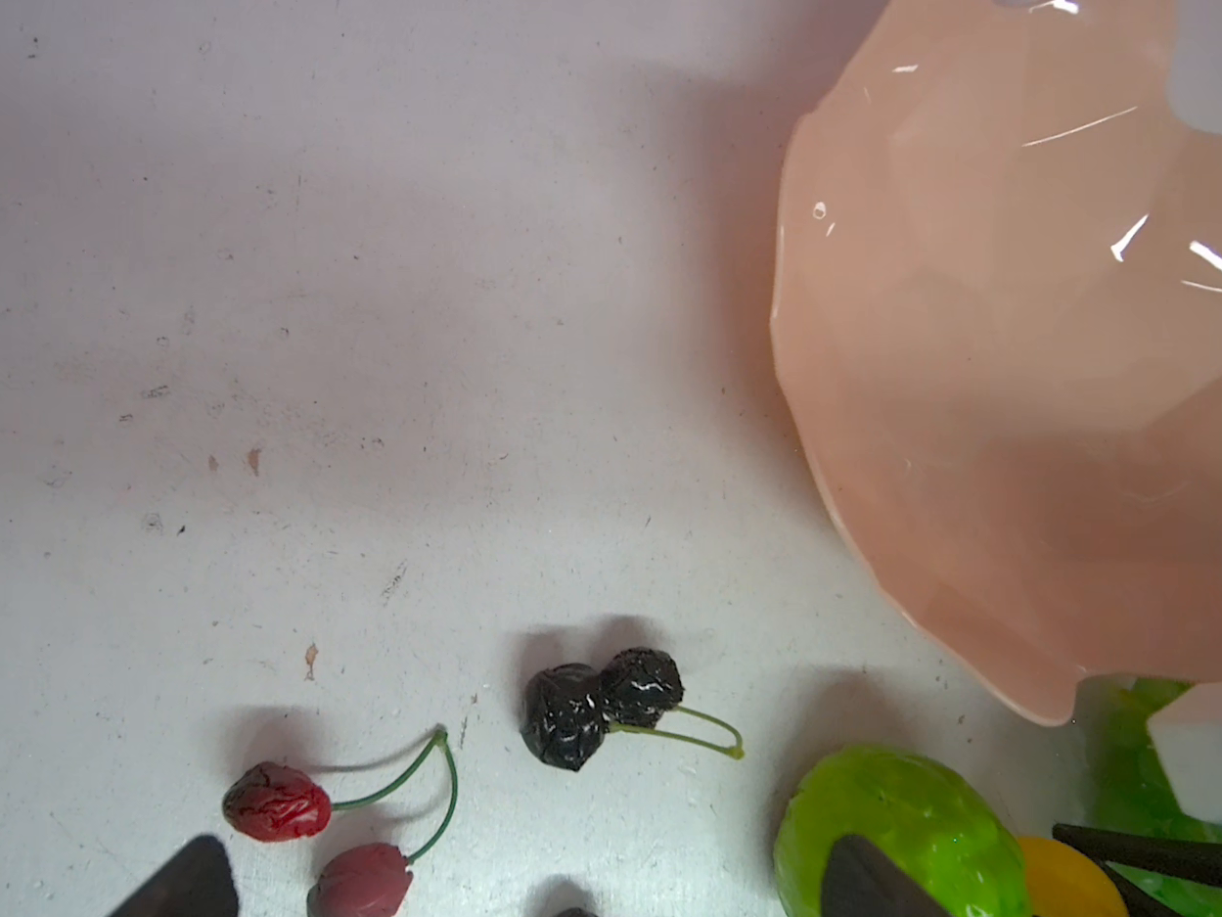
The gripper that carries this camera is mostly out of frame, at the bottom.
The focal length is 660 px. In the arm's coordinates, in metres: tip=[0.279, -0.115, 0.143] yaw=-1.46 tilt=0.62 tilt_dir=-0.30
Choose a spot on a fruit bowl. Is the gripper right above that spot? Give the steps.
Fruit bowl: pixel (1059, 423)
Where the gripper would land: (409, 706)
Offset right in the picture ≈ 0.281 m
Offset up in the picture ≈ 0.103 m
Picture right, in the arm's axes = (cos(yaw), sin(yaw)) = (cos(-1.46), sin(-1.46)) = (0.111, -0.994)
Picture up, in the arm's axes = (-sin(yaw), cos(yaw)) = (0.994, 0.111)
Move = offset right · picture right + offset up · picture up = 0.281 · (0.111, -0.994) + 0.103 · (0.994, 0.111) = (0.134, -0.268) m
Target = tip + move = (0.279, -0.115) + (0.134, -0.268) = (0.413, -0.383) m
Length of the move = √(0.134² + (-0.268)²) = 0.300 m
Lined up (within 0.02 m)? 0.300 ≥ 0.02, so no
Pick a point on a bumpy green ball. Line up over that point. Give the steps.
Bumpy green ball: pixel (882, 794)
Where the gripper would land: (409, 706)
Offset right in the picture ≈ 0.152 m
Offset up in the picture ≈ -0.027 m
Picture right, in the arm's axes = (cos(yaw), sin(yaw)) = (cos(-1.46), sin(-1.46)) = (0.111, -0.994)
Picture up, in the arm's axes = (-sin(yaw), cos(yaw)) = (0.994, 0.111)
Move = offset right · picture right + offset up · picture up = 0.152 · (0.111, -0.994) + (-0.027) · (0.994, 0.111) = (-0.010, -0.154) m
Target = tip + move = (0.279, -0.115) + (-0.010, -0.154) = (0.269, -0.269) m
Length of the move = √((-0.010)² + (-0.154)²) = 0.154 m
Already lined up (within 0.02 m)? 0.154 ≥ 0.02, so no
